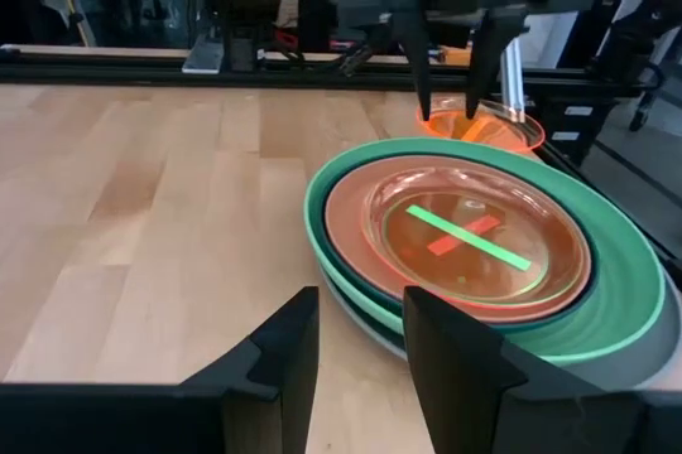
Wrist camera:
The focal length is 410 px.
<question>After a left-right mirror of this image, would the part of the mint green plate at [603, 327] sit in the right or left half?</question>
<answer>left</answer>
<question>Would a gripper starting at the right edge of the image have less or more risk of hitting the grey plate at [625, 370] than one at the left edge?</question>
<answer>more</answer>
